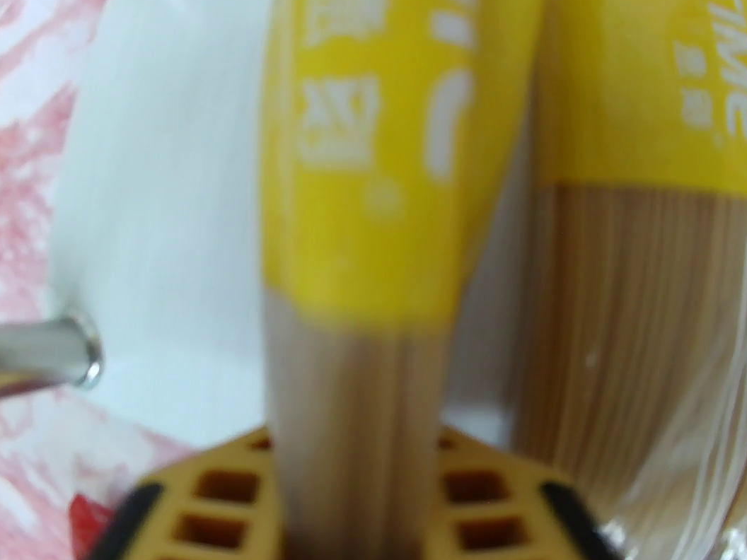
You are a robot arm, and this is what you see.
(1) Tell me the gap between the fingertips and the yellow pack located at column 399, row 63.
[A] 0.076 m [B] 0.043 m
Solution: [A]
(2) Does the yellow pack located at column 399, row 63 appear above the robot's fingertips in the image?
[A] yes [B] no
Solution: [A]
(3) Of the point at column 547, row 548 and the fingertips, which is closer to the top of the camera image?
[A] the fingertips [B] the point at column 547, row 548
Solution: [A]
